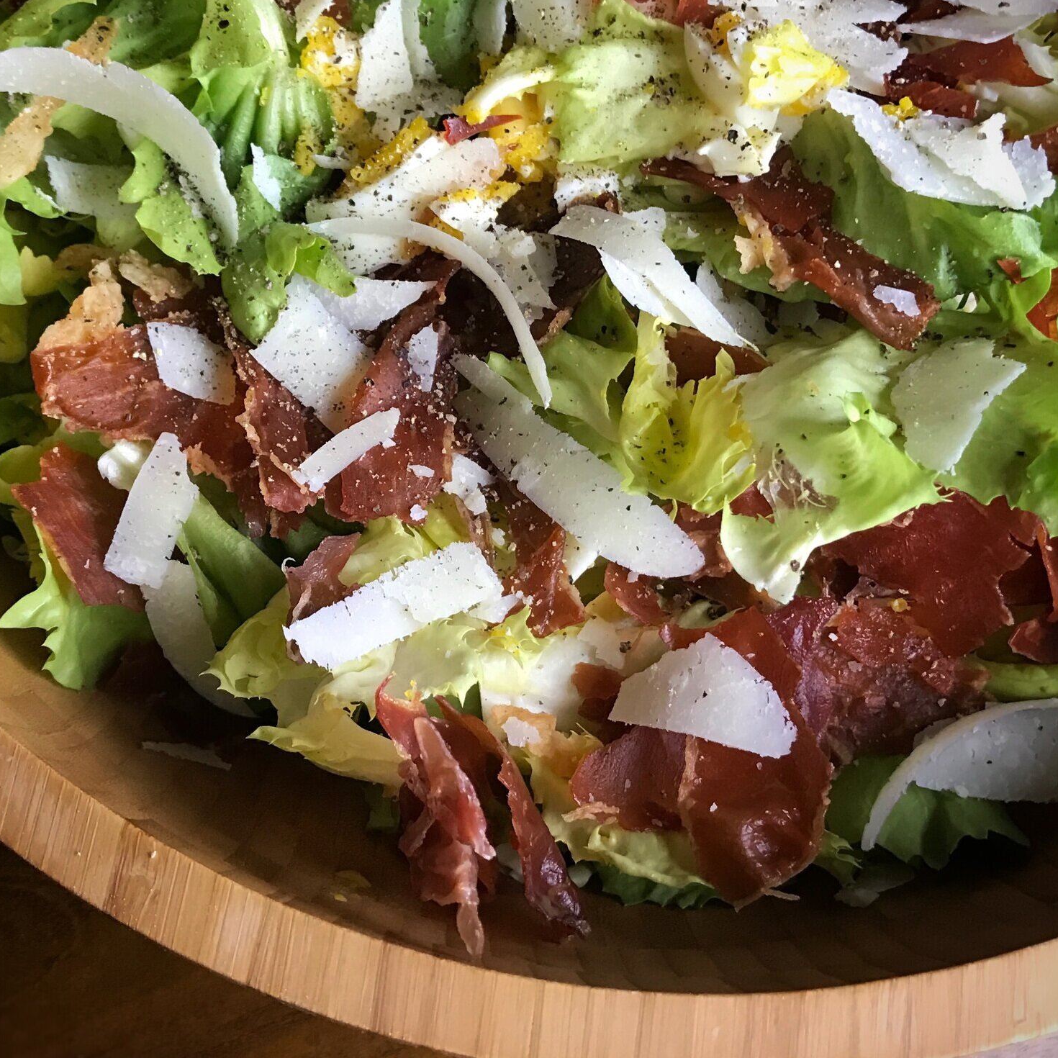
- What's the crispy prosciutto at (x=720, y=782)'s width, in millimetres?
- Close to 45 mm.
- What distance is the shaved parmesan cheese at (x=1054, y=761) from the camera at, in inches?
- Depth: 12.2 in.
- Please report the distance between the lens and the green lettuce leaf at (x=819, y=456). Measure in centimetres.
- Estimated at 28.4 cm.
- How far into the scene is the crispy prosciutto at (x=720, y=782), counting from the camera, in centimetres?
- Around 30.0 cm.
